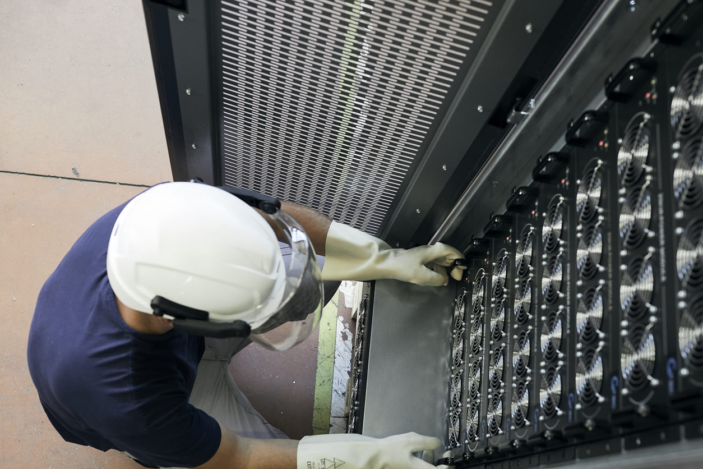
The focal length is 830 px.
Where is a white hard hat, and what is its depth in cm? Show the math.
Location: (212, 263)
Edges: (112, 230), (321, 300)
Apparent size = sqrt((321 - 112)^2 + (300 - 230)^2) = 220 px
Real size: about 32.5 cm
Distance = focal length * real size / apparent size = 830 * 32.5 / 220 = 122.6 cm
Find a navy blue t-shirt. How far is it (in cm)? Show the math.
Location: (112, 366)
Edges: (55, 272), (188, 467)
Apparent size = sqrt((188 - 55)^2 + (467 - 272)^2) = 236 px
Real size: about 39.5 cm
Distance = focal length * real size / apparent size = 830 * 39.5 / 236 = 138.9 cm
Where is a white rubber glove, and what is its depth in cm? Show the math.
Location: (366, 458)
Edges: (297, 456), (451, 468)
Apparent size = sqrt((451 - 297)^2 + (468 - 456)^2) = 154 px
Real size: about 28.8 cm
Distance = focal length * real size / apparent size = 830 * 28.8 / 154 = 155.2 cm
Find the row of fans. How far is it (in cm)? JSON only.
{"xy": [698, 222], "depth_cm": 92.2}
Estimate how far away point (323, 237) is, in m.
1.73
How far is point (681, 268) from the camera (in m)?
0.94
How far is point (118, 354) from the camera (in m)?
1.34
